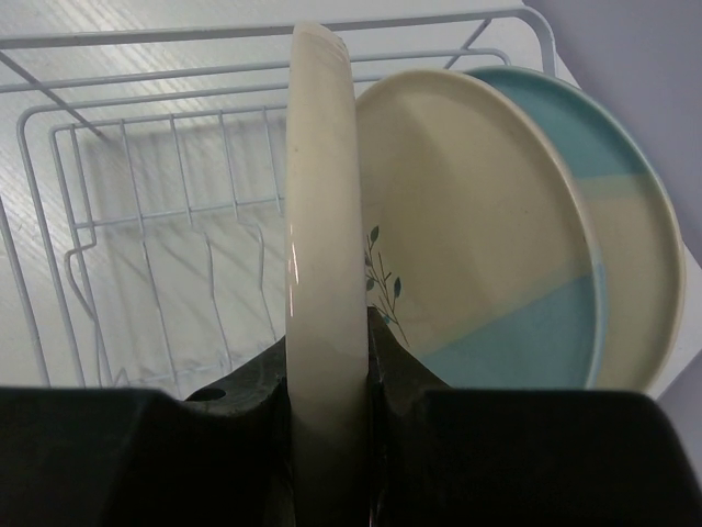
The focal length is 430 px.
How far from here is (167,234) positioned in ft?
0.997

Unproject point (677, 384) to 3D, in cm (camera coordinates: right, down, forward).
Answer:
(31.8, 12.4, 42.7)

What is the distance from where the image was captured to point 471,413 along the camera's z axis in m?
0.033

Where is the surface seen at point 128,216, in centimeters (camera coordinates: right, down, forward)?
(-16.0, -3.1, 29.7)

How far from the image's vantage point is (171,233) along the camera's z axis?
0.304m

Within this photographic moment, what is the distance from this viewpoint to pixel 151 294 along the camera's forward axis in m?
0.306

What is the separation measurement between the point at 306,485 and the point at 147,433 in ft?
0.192

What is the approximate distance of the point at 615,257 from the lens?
0.580ft

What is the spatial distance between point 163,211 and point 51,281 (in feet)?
0.291

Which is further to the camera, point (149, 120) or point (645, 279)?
point (149, 120)

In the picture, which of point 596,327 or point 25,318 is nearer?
point 596,327

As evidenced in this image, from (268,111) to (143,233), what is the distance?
12.3cm

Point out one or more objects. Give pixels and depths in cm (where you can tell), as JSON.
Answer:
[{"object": "blue-and-cream plate", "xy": [636, 220], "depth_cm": 17.2}, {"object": "plain cream plate", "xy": [324, 276], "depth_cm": 8.7}, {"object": "sprig plate", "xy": [472, 242]}]

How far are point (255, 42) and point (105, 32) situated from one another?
0.303 ft

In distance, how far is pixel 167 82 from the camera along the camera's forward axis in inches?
11.52

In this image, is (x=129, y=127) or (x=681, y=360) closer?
(x=129, y=127)

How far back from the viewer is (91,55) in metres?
0.281

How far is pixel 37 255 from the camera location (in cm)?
28.8
